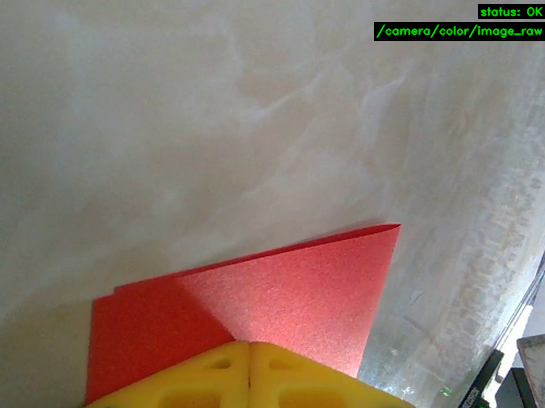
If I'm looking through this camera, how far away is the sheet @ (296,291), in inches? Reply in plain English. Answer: Depth: 4.0 inches.
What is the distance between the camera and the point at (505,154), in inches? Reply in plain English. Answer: Estimated at 8.9 inches.
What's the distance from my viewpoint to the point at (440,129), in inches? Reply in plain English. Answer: About 5.7 inches.
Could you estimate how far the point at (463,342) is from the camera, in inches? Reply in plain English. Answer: Looks like 12.3 inches.
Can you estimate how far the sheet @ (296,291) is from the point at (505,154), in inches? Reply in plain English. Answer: I'd say 6.9 inches.
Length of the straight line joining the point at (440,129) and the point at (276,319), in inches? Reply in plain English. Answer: Approximately 3.4 inches.
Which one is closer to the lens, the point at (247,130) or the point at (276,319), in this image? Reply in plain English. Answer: The nearer one is the point at (247,130).
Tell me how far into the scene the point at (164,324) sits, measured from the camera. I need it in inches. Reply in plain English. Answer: Around 2.8 inches.
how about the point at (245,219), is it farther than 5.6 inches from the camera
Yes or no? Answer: No.
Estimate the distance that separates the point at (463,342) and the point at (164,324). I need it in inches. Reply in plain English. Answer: Estimated: 11.7 inches.
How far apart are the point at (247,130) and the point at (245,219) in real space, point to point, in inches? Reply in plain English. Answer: My estimate is 0.7 inches.
